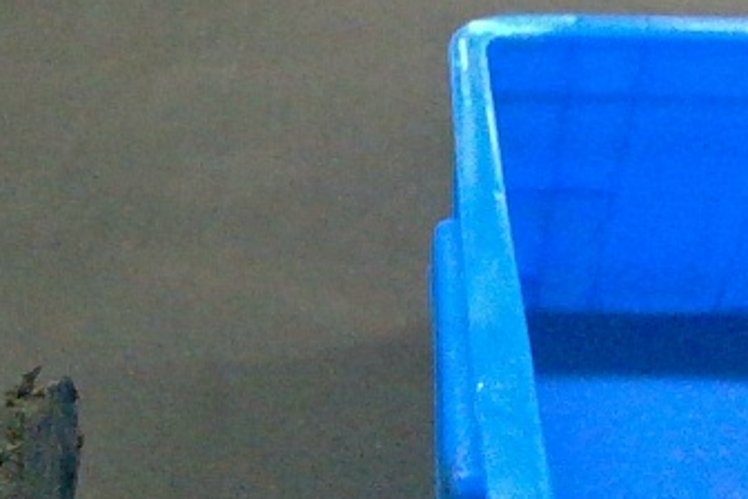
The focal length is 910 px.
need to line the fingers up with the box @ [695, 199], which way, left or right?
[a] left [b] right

b

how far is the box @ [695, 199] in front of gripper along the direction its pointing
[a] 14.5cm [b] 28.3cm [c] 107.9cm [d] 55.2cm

b

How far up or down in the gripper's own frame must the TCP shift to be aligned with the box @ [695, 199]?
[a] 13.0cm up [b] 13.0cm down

b

